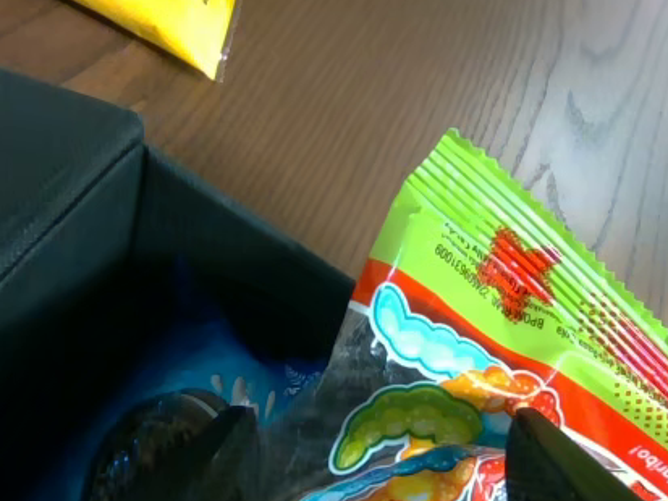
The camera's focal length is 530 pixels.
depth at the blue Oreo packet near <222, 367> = 13.4 centimeters
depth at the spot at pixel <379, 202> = 23.3 centimeters
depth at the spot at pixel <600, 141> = 32.6 centimeters
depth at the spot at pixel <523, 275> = 9.7 centimeters
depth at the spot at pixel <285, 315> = 13.3 centimeters
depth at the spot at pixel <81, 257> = 11.3 centimeters
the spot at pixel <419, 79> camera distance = 27.4 centimeters
